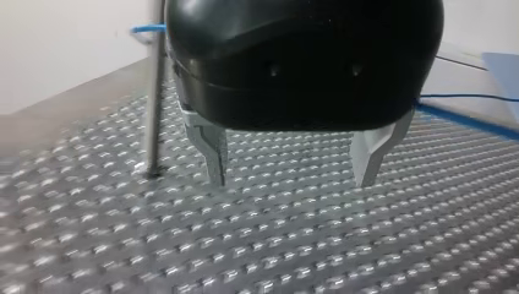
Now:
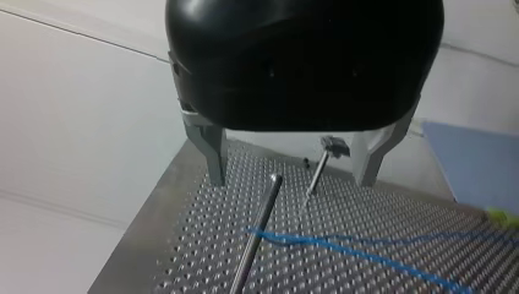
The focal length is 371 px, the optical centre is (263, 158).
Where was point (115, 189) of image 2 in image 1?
hidden
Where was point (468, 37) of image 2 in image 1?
out of view
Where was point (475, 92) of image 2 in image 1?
out of view
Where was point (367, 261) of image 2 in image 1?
hidden
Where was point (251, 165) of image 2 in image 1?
hidden
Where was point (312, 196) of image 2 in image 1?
hidden
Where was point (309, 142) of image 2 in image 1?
hidden
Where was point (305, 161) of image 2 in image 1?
hidden
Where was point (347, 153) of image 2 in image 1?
hidden
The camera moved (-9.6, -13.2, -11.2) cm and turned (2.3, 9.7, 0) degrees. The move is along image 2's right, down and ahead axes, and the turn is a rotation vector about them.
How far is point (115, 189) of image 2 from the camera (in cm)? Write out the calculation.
In image 1: hidden, so can't triangulate
Depth: about 139.7 cm
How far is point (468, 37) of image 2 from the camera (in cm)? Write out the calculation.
In image 1: out of view, so can't triangulate
Depth: about 122.5 cm
